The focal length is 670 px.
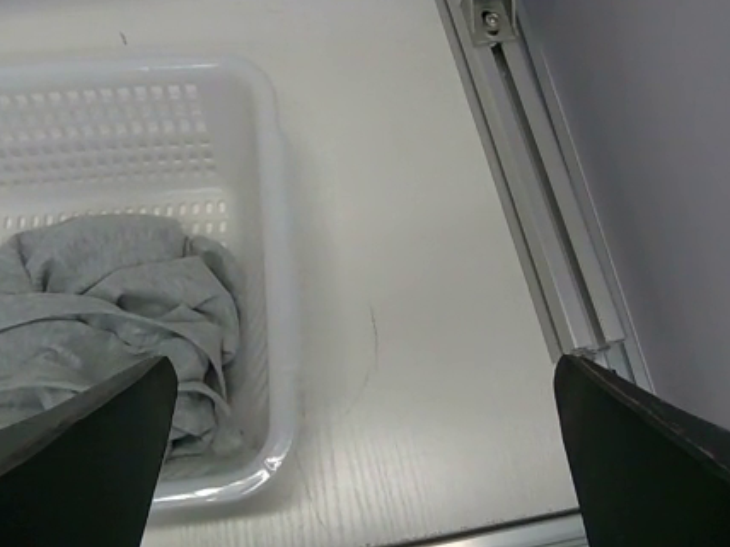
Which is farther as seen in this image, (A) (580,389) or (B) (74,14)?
(B) (74,14)

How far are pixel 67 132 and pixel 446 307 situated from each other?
0.279 meters

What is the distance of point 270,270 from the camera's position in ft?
1.176

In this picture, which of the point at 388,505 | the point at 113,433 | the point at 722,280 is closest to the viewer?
the point at 113,433

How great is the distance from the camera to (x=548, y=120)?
492 mm

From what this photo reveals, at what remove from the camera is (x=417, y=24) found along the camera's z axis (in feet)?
1.837

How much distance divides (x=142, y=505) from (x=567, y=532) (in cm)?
34.5

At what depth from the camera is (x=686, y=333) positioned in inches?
15.53

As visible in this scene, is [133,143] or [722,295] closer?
[722,295]

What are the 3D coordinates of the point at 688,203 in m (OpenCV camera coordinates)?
(0.181, -0.039, 0.372)

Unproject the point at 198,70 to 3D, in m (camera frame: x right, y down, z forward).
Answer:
(-0.101, -0.124, 0.410)

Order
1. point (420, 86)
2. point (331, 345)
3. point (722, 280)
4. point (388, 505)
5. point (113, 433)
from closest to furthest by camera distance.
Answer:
point (113, 433) < point (722, 280) < point (388, 505) < point (331, 345) < point (420, 86)

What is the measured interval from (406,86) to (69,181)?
0.265m

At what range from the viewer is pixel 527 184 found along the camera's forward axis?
0.465 meters

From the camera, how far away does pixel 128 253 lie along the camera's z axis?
0.404 m

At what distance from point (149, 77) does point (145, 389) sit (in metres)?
0.325

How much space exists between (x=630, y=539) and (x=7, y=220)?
486 millimetres

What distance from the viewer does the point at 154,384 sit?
0.139 m

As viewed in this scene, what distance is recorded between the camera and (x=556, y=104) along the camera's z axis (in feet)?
1.614

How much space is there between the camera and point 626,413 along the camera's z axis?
0.109m

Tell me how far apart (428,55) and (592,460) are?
0.473 m

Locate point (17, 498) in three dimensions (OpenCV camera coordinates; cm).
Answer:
(-4.5, 2.9, 8.5)

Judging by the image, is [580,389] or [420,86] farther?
[420,86]
